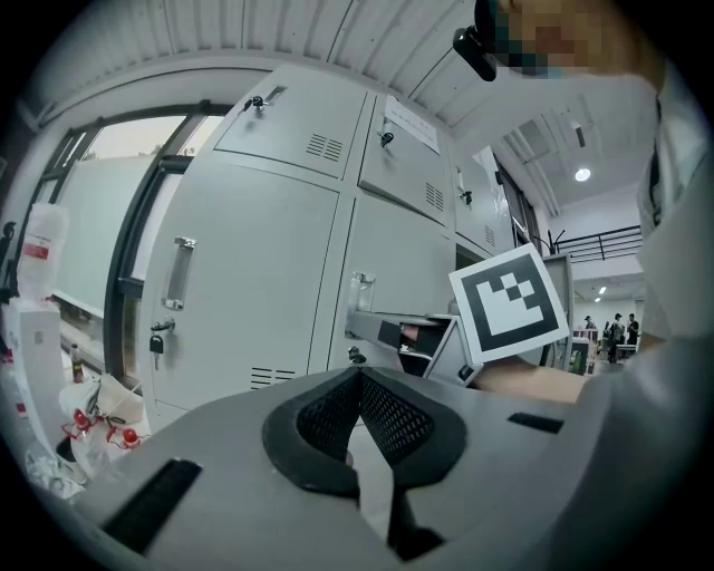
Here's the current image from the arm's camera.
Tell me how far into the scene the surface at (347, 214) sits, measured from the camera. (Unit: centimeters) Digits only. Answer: 29.3
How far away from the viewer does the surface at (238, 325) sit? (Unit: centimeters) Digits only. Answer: 21.2
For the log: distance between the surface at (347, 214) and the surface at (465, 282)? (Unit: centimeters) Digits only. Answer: 24.5
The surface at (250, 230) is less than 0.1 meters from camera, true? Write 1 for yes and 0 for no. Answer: 0
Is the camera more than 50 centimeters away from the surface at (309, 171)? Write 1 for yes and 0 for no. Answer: 0
